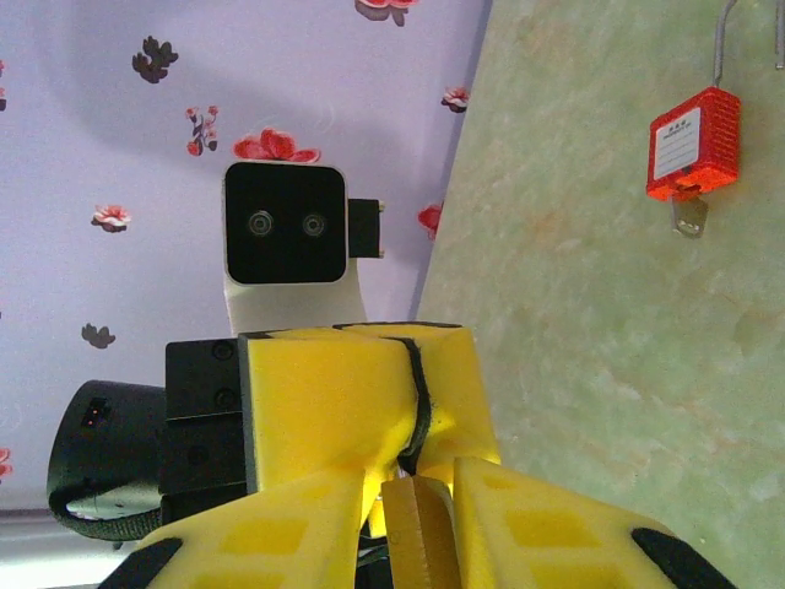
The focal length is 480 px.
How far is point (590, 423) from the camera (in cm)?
29.6
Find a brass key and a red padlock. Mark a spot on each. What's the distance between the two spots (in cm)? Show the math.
Brass key: pixel (421, 530), depth ~ 7.8 cm
Red padlock: pixel (696, 145), depth ~ 23.3 cm
Offset in the image plane ~ 18.2 cm
Depth offset = 23.3 - 7.8 = 15.5 cm
Distance = sqrt(offset in the image plane**2 + depth offset**2) = sqrt(18.2**2 + 15.5**2) = 23.9 cm
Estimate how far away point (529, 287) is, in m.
0.393
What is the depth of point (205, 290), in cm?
67.0
